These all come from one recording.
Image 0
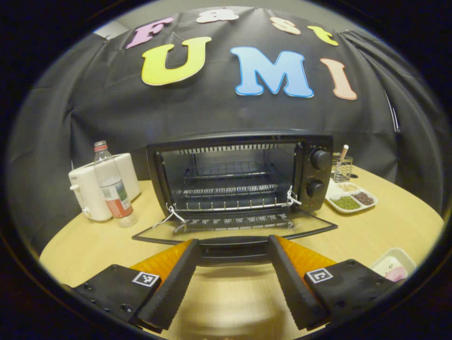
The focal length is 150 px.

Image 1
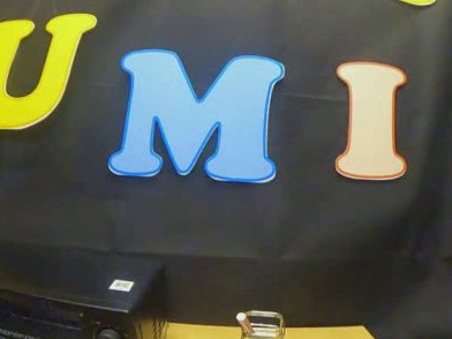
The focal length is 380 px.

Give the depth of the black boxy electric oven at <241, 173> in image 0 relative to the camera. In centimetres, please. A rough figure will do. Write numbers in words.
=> forty-eight centimetres
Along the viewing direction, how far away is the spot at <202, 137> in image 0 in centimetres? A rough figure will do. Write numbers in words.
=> twenty-five centimetres
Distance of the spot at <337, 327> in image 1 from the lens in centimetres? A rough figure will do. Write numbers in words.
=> sixty-eight centimetres
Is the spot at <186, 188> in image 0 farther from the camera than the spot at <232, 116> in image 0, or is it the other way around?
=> the spot at <232, 116> in image 0
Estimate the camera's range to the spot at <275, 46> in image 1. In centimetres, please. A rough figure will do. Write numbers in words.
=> seventy-five centimetres
